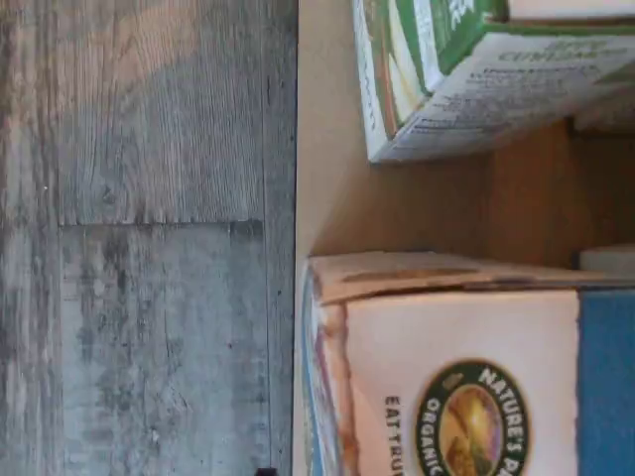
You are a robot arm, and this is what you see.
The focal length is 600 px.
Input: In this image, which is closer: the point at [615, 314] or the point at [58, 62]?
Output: the point at [615, 314]
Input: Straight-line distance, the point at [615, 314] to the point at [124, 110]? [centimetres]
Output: 34.8 centimetres
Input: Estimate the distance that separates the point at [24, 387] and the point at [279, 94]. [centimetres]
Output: 25.1 centimetres
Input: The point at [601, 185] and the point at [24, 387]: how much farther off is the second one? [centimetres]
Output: 7.7 centimetres
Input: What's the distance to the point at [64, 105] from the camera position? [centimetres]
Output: 38.8 centimetres
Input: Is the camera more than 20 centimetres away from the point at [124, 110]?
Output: yes
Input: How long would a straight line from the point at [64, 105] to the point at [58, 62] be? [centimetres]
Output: 2.8 centimetres
